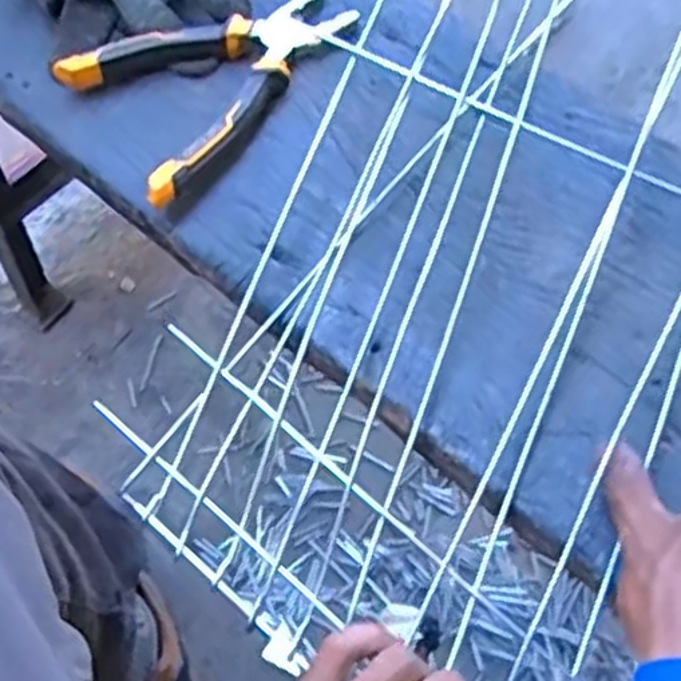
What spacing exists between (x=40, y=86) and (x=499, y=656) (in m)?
0.591

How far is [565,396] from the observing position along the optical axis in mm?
490

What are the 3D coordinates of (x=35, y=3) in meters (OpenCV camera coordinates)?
(-0.213, -0.235, 0.631)

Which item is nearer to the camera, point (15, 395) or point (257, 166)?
point (257, 166)

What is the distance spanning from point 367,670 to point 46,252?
29.68 inches

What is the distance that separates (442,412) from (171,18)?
0.331 m

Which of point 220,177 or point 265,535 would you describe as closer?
point 220,177

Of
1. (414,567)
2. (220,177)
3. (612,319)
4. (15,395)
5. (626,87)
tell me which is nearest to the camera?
(612,319)

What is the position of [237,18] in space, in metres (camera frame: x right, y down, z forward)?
(-0.068, -0.212, 0.597)

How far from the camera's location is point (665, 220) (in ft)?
1.764

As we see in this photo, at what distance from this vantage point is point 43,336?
98.6cm

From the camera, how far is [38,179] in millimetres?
897

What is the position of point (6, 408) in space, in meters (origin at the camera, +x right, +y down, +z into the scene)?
(-0.352, 0.072, 0.954)

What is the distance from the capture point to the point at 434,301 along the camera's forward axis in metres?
0.513

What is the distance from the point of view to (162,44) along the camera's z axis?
23.41 inches

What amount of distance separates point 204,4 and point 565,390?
13.64 inches

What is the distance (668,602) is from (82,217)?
843 mm

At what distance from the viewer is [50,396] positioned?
0.936 metres

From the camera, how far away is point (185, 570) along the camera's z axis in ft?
2.703

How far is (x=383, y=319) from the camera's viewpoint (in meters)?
0.509

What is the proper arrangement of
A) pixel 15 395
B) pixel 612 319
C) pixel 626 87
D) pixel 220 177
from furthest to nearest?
pixel 626 87
pixel 15 395
pixel 220 177
pixel 612 319

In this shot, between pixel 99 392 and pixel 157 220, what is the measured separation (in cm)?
43.2

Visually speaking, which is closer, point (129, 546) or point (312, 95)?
point (312, 95)
